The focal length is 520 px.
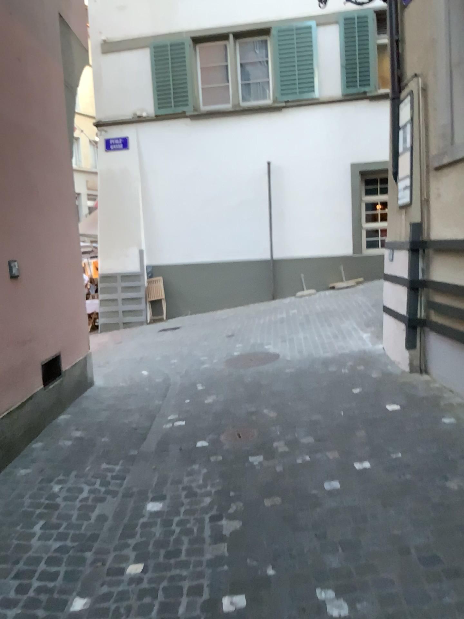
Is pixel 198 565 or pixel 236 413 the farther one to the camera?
pixel 236 413

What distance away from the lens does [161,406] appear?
190 inches

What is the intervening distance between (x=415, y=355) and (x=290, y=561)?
306 cm

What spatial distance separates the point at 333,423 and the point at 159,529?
5.68 ft

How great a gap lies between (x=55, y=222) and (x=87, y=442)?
6.82 feet

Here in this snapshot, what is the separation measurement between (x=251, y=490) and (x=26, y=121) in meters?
3.25

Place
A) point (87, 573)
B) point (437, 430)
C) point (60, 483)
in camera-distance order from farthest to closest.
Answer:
point (437, 430), point (60, 483), point (87, 573)

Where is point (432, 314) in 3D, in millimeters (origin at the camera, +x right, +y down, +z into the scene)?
(1811, 105, 4664)

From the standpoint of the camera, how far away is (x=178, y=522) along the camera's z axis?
2.82m

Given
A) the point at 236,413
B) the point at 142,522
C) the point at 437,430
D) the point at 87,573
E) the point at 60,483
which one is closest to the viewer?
the point at 87,573

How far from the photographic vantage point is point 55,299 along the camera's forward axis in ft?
15.1

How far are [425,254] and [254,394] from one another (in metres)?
2.04

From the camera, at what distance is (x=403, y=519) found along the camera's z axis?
263cm

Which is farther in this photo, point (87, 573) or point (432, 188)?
point (432, 188)

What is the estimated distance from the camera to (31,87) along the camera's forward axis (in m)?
4.31

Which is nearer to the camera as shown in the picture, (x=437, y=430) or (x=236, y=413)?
(x=437, y=430)

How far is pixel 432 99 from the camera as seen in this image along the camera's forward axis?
4348mm

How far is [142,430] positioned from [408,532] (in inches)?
92.5

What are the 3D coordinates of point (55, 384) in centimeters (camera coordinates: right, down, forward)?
(-152, 71, 450)

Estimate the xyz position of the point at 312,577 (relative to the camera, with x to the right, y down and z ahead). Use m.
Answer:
(0.35, 1.20, 2.26)

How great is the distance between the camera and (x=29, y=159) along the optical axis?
4.12 m

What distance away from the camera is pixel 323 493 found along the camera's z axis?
2.98 metres

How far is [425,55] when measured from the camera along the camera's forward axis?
4375mm
